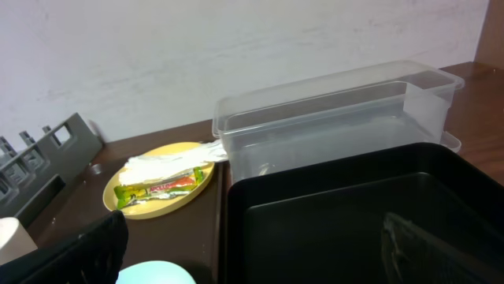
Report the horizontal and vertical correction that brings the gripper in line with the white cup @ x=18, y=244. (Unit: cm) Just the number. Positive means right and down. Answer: -24.1, 13.7
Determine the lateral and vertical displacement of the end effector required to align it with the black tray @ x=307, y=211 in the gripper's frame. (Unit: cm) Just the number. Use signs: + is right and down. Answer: 7.0, 13.8
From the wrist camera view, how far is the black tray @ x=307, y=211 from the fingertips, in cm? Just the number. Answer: 23.5
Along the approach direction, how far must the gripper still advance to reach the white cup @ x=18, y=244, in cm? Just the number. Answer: 12.2
